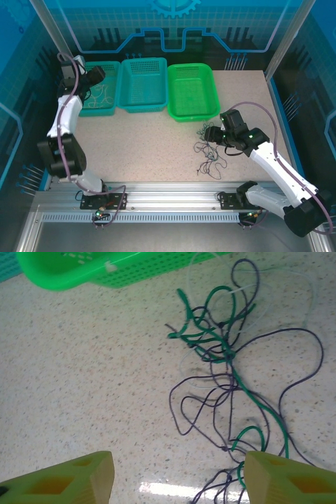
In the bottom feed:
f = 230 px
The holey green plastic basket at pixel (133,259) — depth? 7.1 inches
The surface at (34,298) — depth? 14.5 inches
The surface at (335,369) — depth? 8.0 inches
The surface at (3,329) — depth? 15.6 inches
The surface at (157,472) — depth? 10.7 inches
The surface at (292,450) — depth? 8.5 inches
